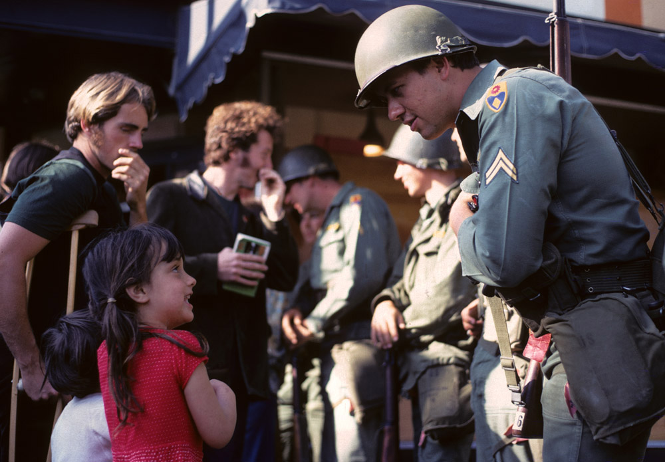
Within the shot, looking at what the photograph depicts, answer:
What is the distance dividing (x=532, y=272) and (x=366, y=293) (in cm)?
213

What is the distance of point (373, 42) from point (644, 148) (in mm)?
5440

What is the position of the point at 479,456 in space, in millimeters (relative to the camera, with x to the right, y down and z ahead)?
(580, 891, 2686)

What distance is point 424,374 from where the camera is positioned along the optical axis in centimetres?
326

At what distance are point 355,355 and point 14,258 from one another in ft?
6.48

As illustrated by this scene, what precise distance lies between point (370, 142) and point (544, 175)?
5132 mm

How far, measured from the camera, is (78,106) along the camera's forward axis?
2.60m

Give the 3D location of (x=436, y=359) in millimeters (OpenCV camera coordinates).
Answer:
(496, 612, 3240)

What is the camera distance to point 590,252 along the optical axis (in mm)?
1683

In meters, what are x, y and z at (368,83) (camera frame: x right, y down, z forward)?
(0.11, -0.47, 2.14)

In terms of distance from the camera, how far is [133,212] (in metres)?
2.74

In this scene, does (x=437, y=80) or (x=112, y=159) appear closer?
(x=437, y=80)

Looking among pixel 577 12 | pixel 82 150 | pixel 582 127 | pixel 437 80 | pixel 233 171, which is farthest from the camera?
pixel 577 12

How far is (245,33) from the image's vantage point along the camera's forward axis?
4137 millimetres

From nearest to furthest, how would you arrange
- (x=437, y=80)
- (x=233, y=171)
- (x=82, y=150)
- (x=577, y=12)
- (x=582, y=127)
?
(x=582, y=127) → (x=437, y=80) → (x=82, y=150) → (x=233, y=171) → (x=577, y=12)

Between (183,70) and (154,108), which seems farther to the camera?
(183,70)

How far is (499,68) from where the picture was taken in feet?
6.68

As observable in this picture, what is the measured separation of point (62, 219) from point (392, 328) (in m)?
1.67

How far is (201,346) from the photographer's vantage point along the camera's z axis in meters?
2.01

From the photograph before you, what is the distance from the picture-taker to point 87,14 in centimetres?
534

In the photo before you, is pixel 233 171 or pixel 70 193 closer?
pixel 70 193

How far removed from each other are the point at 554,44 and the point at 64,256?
1.87 m

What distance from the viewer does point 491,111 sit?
175cm
